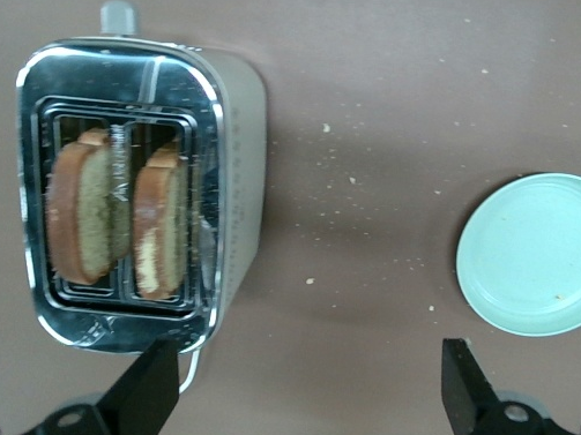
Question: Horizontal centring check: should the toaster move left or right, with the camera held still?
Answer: right

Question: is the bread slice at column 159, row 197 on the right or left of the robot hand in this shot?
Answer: left

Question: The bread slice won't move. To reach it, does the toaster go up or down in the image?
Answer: down

